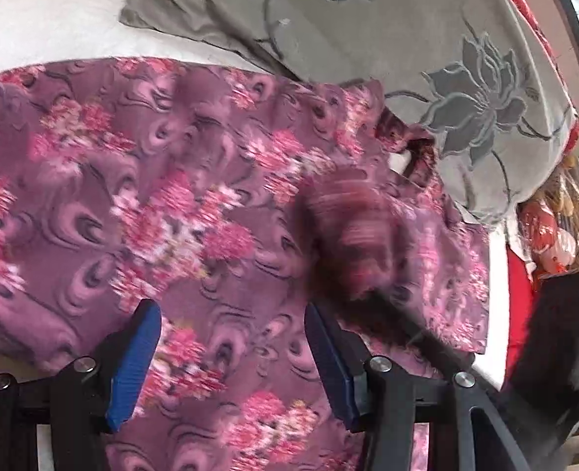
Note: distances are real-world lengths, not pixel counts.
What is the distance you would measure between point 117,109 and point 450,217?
30.0 cm

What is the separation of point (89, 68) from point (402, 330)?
25.4cm

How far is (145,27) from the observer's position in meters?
0.181

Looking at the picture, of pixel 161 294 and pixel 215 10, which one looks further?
pixel 215 10

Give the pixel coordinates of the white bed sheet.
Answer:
(16, 11)

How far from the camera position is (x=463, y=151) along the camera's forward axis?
33.1 centimetres

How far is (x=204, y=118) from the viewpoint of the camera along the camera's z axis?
0.511 ft

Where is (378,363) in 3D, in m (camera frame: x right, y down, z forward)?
(0.026, 0.036, 0.079)

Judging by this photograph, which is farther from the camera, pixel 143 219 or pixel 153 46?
pixel 153 46

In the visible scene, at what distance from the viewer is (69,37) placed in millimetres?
142

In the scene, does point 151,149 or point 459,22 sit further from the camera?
point 459,22

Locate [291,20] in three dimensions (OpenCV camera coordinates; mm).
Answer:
(9, -173, 203)

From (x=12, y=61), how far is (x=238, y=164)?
0.176 meters

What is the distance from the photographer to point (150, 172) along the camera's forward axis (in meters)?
0.135

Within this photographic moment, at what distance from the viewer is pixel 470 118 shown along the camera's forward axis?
0.980 ft

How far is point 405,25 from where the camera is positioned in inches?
8.65

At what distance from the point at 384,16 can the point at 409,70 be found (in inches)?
2.34

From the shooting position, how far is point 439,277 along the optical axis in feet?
0.776
